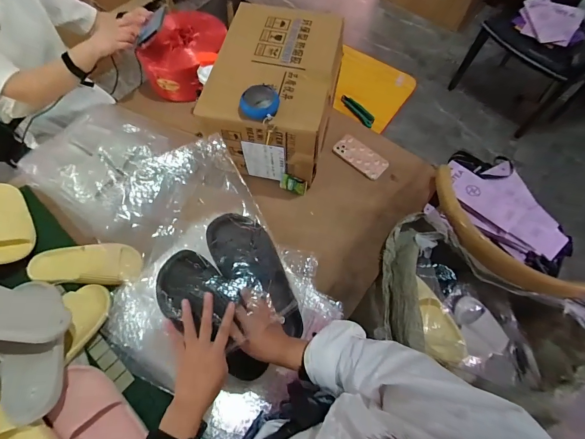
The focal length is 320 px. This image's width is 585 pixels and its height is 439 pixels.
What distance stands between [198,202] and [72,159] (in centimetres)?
47.0

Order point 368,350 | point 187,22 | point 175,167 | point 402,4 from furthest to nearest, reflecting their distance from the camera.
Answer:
point 402,4, point 187,22, point 175,167, point 368,350

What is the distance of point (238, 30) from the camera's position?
0.782m

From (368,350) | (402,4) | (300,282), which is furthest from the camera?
(402,4)

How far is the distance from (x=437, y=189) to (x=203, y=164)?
589 mm

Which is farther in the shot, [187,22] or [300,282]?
[187,22]

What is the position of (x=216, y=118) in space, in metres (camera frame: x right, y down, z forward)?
(-0.169, -0.222, 0.704)

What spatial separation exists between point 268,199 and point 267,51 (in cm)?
44.4

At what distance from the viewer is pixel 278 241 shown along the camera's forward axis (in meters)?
1.030

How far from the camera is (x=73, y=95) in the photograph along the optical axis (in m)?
1.049

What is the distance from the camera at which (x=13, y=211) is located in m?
0.770

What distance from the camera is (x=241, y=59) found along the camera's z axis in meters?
0.746

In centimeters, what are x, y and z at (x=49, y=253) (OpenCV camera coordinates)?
(-56.7, 8.0, 74.5)

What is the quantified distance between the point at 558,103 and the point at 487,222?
2.953ft

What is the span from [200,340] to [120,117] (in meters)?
0.734

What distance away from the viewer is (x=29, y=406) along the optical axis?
523 mm

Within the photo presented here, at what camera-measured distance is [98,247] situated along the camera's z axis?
761mm

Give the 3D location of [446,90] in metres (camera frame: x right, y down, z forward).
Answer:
(0.811, -0.677, 1.682)

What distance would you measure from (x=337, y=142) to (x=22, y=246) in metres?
0.827

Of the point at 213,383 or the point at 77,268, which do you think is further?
the point at 77,268

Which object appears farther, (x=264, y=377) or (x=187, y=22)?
(x=187, y=22)

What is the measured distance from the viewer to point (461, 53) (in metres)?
1.617

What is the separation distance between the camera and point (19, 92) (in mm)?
848
